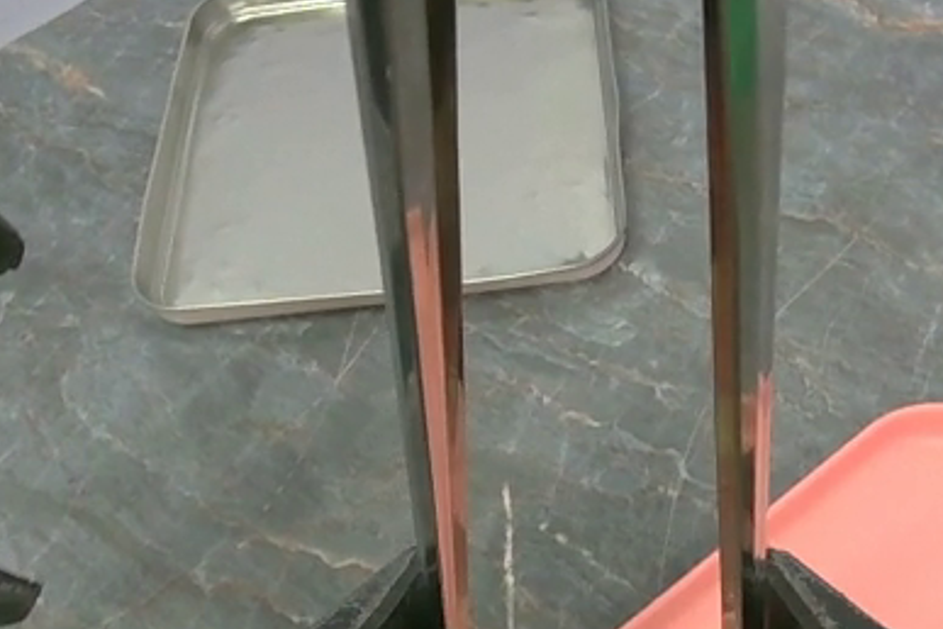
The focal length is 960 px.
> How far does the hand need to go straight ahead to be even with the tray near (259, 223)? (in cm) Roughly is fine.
23 cm
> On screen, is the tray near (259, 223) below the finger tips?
no
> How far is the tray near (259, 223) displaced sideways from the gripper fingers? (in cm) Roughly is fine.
13 cm to the left
